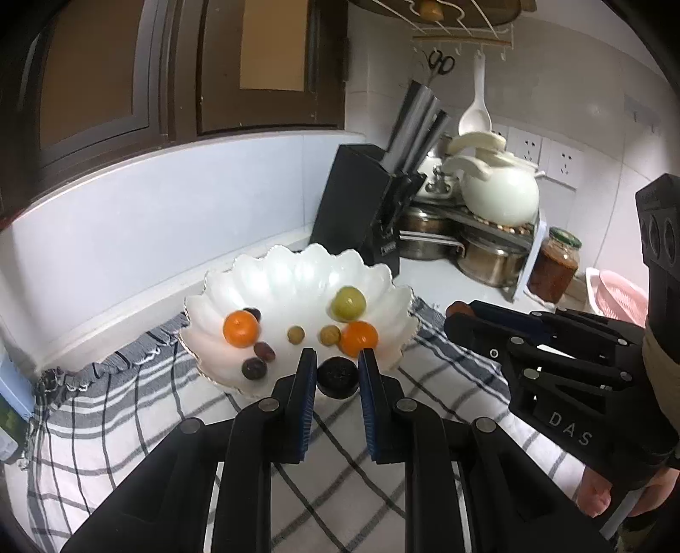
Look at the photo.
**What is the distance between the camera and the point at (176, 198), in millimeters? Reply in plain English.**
Looks like 305 mm.

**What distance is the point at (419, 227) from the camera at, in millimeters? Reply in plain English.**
Its depth is about 489 mm.

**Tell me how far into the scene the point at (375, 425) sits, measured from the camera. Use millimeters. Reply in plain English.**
Its depth is about 71 mm.

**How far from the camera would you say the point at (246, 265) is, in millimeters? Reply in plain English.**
383 mm.

